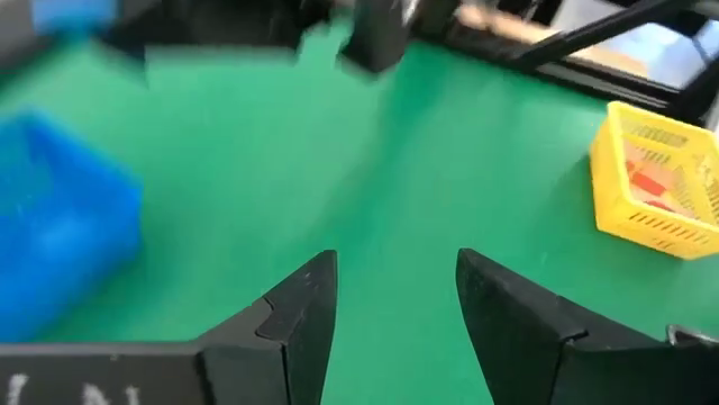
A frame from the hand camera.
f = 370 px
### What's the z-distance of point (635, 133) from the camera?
It's 40 centimetres away.

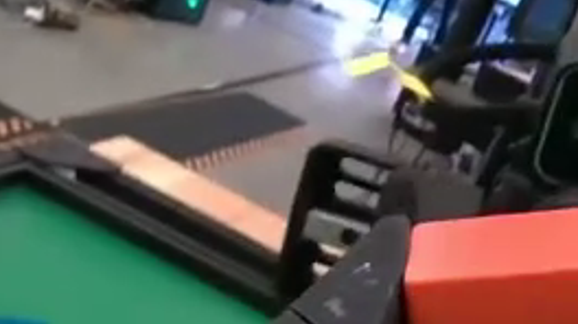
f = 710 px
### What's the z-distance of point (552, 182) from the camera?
It's 23 centimetres away.

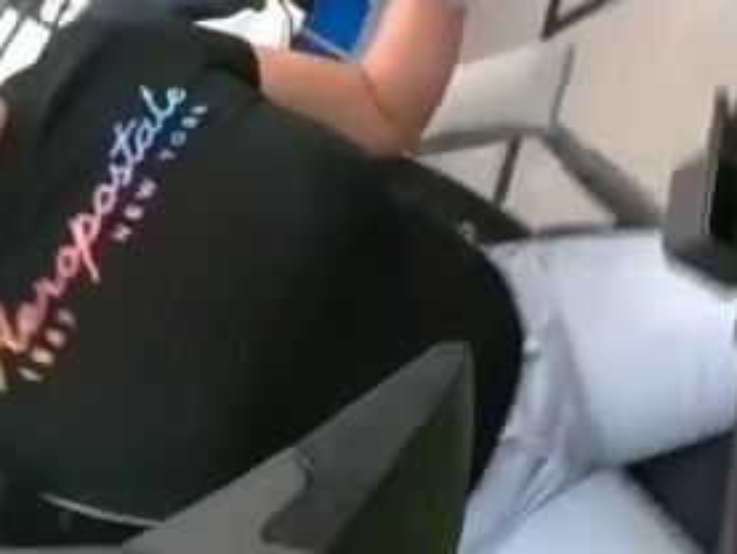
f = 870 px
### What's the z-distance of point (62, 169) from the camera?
It's 54 centimetres away.

